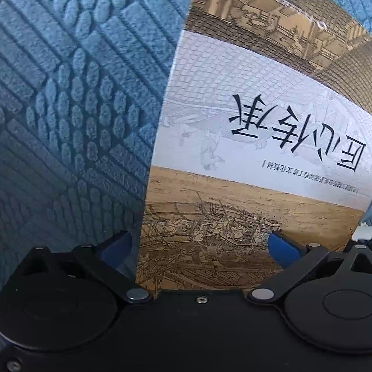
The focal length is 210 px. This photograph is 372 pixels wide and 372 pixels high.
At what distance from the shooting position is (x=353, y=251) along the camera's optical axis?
0.242 feet

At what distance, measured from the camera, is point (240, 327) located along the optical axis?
47 mm

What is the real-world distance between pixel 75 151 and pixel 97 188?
0.097 ft

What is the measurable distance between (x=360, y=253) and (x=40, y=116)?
0.612 feet

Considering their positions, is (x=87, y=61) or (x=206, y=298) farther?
(x=87, y=61)

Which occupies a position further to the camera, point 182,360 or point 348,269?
point 348,269

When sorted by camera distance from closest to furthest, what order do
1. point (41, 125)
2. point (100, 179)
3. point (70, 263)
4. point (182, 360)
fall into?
point (182, 360) → point (70, 263) → point (41, 125) → point (100, 179)

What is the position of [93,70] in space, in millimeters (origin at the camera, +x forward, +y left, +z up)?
(94, 50, 60)

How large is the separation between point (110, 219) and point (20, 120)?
0.096 meters

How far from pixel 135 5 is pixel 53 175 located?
0.116 metres

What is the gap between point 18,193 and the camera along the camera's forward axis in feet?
0.424

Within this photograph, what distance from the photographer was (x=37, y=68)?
0.085 meters

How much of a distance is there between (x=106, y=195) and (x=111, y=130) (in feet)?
0.155

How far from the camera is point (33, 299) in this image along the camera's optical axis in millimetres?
49

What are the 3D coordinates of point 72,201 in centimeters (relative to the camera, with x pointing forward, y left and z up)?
(14.1, 8.3, -1.2)

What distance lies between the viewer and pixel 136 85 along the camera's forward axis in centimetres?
10.4

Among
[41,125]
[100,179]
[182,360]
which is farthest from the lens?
[100,179]

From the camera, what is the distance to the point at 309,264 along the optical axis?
2.90 inches

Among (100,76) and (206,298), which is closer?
(206,298)

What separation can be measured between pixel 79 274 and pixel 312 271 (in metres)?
0.099

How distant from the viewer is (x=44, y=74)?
0.089 metres

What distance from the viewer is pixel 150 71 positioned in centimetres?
10.0

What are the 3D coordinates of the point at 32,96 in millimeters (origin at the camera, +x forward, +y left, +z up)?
(95, 92, 52)
